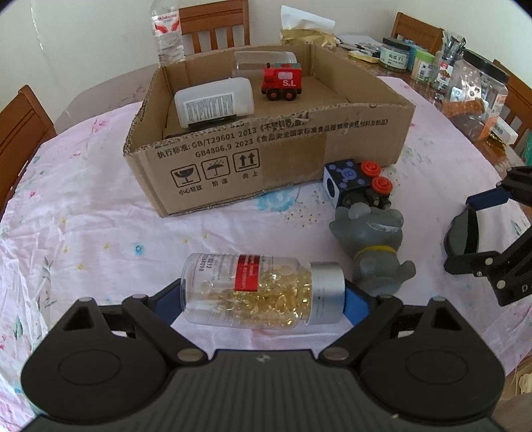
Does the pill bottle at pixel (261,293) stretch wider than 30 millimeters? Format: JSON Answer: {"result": true}
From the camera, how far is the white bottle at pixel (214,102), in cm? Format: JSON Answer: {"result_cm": 23.5}
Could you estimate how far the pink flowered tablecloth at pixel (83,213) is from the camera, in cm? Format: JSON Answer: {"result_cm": 21.7}
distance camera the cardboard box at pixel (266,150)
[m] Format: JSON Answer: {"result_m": 0.182}
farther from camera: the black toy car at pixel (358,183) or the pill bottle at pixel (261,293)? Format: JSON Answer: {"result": "black toy car"}
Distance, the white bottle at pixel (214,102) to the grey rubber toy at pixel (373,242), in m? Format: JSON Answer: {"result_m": 0.204}
